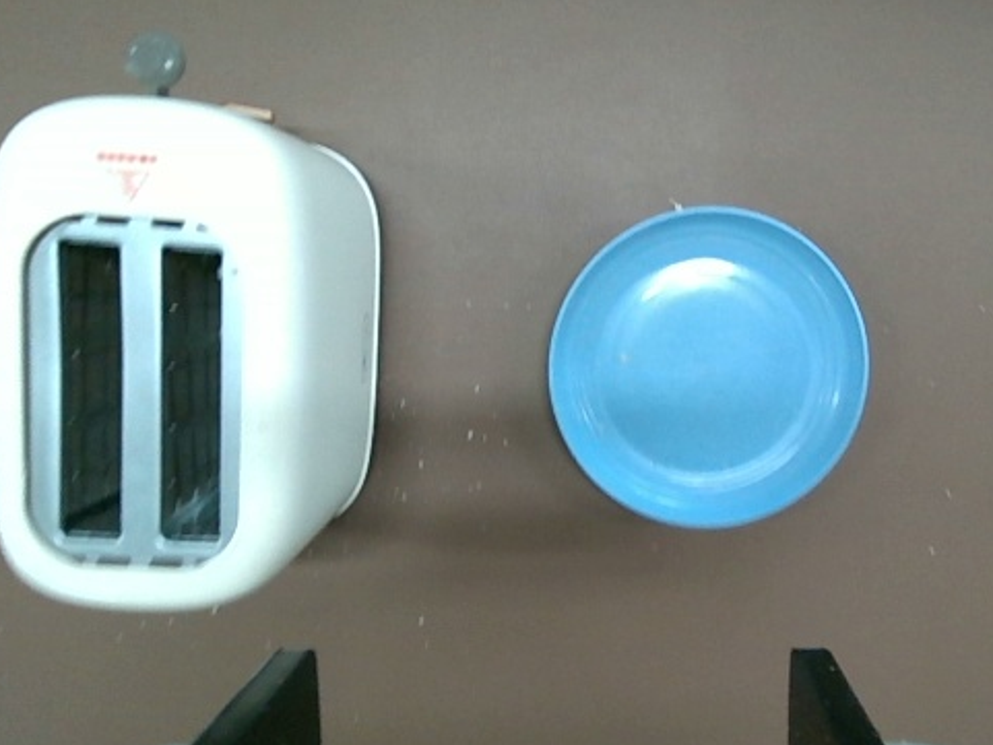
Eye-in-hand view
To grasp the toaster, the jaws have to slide left.
